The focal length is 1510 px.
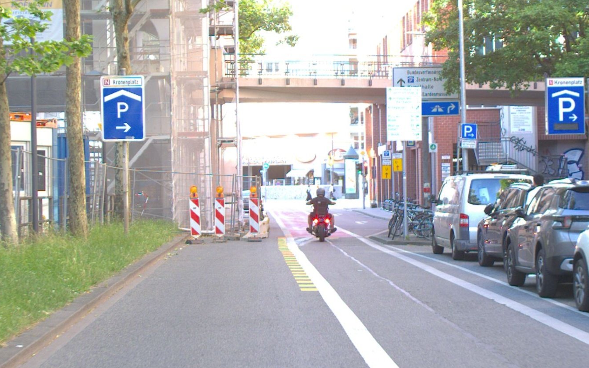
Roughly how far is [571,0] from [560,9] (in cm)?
123

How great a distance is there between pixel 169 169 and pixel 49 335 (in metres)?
43.8

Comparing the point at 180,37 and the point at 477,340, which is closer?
the point at 477,340

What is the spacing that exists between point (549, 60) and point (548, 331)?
102ft

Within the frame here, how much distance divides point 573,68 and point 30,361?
30.8 meters

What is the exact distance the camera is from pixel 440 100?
4963 centimetres

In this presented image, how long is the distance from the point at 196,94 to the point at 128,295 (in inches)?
1092

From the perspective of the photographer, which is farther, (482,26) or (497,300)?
(482,26)

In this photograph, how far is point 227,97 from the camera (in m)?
57.7

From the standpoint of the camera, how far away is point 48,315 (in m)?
16.0

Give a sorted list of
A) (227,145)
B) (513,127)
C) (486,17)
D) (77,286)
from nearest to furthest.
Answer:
1. (77,286)
2. (486,17)
3. (227,145)
4. (513,127)

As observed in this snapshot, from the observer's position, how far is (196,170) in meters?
48.7

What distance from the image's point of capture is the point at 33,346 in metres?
13.8

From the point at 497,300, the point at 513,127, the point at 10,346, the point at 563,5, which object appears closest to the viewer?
the point at 10,346

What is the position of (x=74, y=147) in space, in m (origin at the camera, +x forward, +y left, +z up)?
(39.08, 5.70, 0.95)

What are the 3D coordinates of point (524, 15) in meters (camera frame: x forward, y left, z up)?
(41.85, -6.32, 4.58)

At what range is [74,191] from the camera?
39.1 metres

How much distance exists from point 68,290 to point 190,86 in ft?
101

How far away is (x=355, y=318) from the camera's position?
1808 centimetres

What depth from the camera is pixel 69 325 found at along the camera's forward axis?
51.6 ft

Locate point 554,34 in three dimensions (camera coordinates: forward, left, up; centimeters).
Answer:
(4140, -705, 403)

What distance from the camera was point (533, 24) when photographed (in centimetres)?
4230

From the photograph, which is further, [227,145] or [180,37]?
[227,145]
